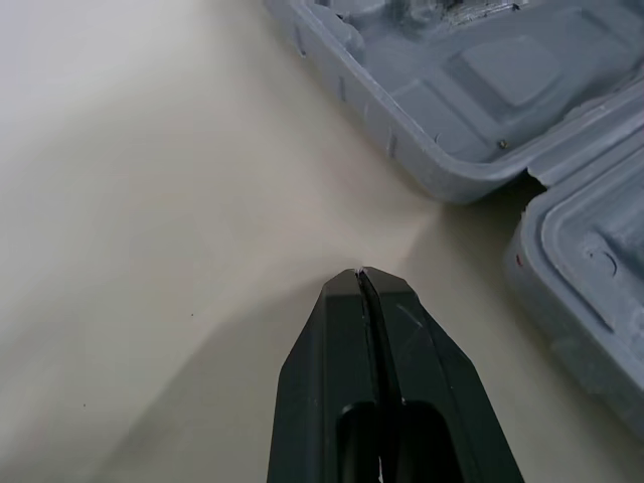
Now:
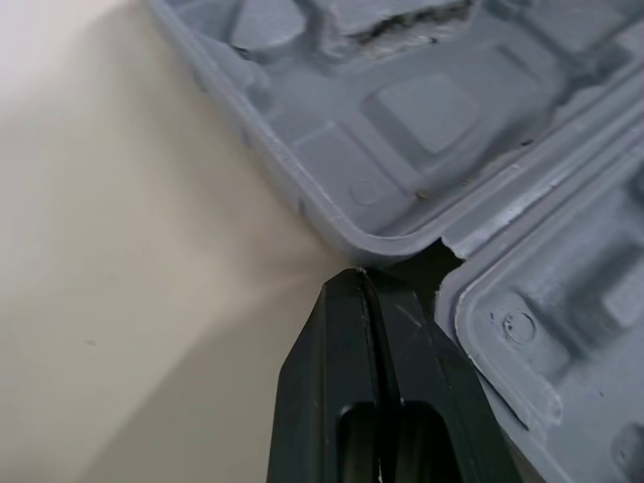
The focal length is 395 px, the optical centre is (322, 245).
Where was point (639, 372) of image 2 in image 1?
out of view
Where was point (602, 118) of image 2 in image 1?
out of view
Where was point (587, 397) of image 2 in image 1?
out of view
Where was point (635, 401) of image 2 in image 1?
out of view
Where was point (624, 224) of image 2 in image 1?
out of view
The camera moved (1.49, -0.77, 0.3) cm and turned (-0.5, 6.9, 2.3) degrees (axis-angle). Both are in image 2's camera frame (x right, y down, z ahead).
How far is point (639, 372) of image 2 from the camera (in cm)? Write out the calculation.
In image 1: out of view, so can't triangulate
Estimated depth ~ 9.6 cm
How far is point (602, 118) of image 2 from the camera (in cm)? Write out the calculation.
In image 1: out of view, so can't triangulate
Estimated depth ~ 11.0 cm
